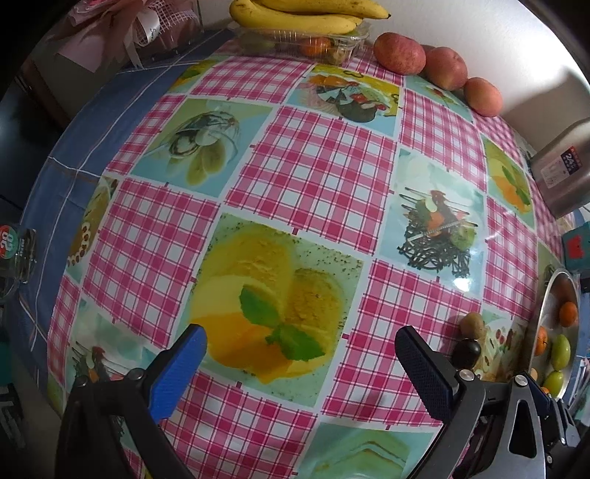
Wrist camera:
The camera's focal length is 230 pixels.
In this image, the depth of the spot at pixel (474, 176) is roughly 18.8 cm.
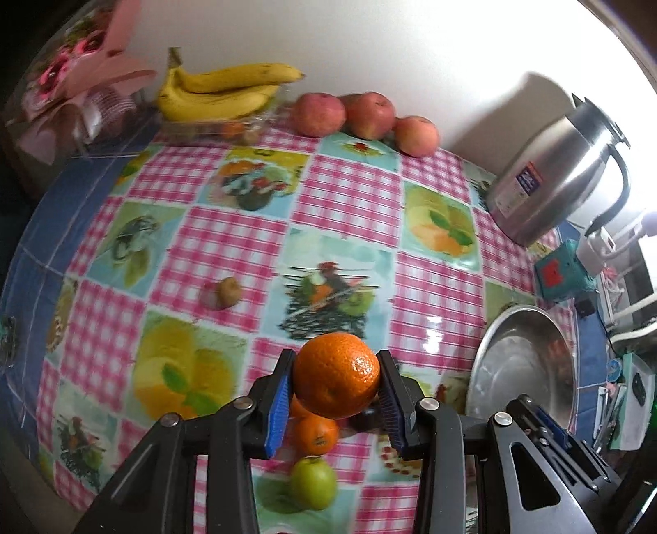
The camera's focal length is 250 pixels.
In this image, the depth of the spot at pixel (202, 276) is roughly 23.0 cm.
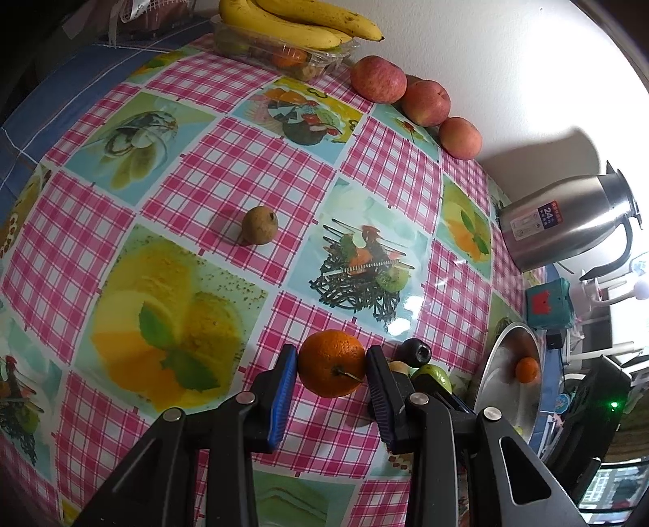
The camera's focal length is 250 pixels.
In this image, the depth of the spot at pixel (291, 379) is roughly 9.8 cm.
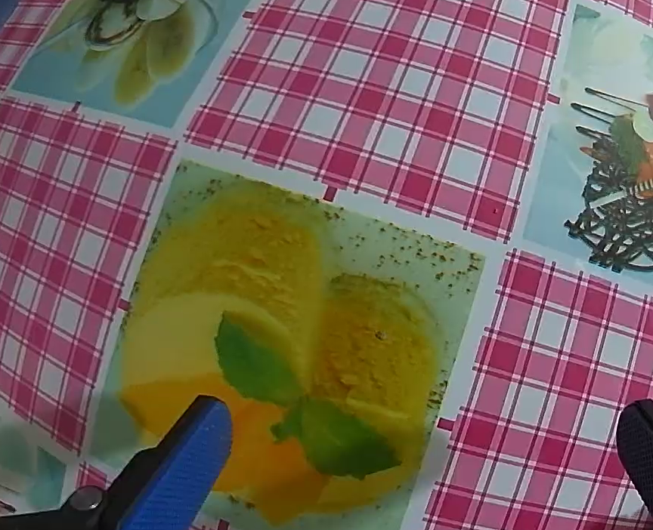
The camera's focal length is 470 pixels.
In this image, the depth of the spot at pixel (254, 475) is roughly 14.1 cm.
